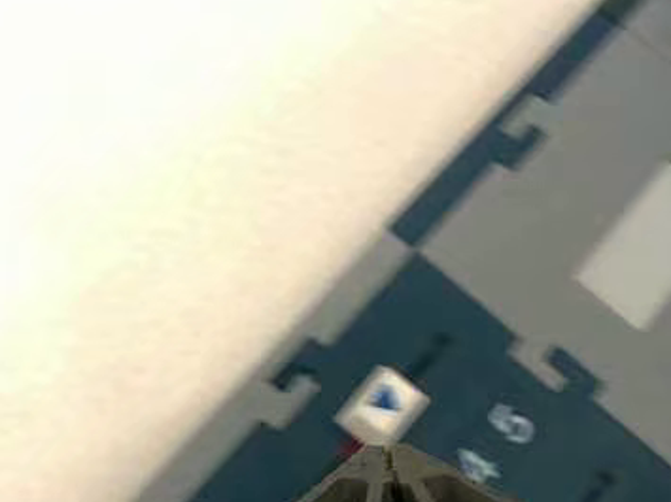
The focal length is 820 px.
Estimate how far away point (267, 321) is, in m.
0.300
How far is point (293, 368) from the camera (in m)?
0.214
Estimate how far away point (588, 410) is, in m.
0.218
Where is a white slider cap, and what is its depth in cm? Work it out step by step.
Location: (382, 402)
Opposite edges: (358, 440), (406, 379)
Size in pixels = sqrt((406 - 358)^2 + (440 - 379)^2) = 78 px
Actual size ≈ 1.9 cm
Distance = focal length * actual size / size in pixels = 820 * 1.9 / 78 = 20.0 cm
